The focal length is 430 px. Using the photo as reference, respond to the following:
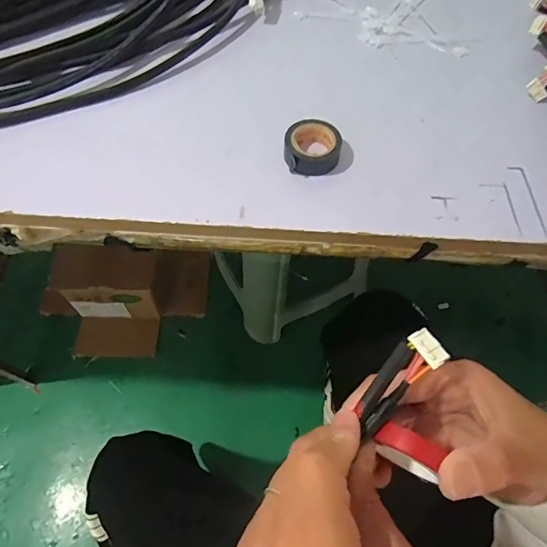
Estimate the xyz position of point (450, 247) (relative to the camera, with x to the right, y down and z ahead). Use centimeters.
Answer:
(14.0, -2.1, 33.7)

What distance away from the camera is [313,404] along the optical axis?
1035mm

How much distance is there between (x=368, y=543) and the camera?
19.1 centimetres

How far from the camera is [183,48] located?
1.395 feet

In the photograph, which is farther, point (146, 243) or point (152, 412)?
point (152, 412)

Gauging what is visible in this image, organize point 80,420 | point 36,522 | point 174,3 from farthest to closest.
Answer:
point 80,420, point 36,522, point 174,3

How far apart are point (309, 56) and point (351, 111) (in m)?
0.075

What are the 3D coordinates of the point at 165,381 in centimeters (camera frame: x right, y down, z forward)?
(-27.1, 27.1, 107.3)

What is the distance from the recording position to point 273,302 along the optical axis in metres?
0.997

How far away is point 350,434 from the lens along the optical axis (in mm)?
192

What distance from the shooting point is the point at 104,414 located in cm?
101.6

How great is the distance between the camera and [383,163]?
501mm

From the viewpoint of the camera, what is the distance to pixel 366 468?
20.5 centimetres

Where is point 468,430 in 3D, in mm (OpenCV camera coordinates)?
(117, 94, 257)

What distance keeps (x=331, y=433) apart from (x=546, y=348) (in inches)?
40.94

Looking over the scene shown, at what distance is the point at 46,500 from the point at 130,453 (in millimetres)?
506

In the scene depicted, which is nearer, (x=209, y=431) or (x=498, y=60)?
(x=498, y=60)

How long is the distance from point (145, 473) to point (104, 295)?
22.27 inches

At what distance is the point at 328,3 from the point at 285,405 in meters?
0.833

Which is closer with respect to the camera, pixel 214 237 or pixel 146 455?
pixel 214 237

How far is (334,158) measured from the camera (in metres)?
0.350

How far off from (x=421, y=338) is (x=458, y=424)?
78mm

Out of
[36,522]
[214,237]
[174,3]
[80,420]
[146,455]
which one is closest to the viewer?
[214,237]
